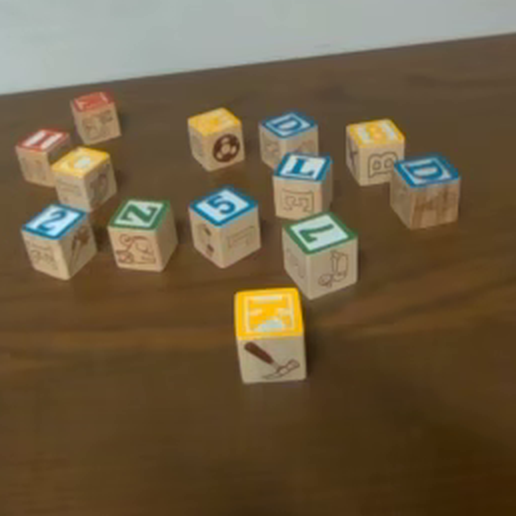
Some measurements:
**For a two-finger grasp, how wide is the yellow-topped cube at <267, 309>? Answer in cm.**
3.0 cm.

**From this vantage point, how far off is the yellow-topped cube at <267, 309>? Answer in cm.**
29.8 cm.

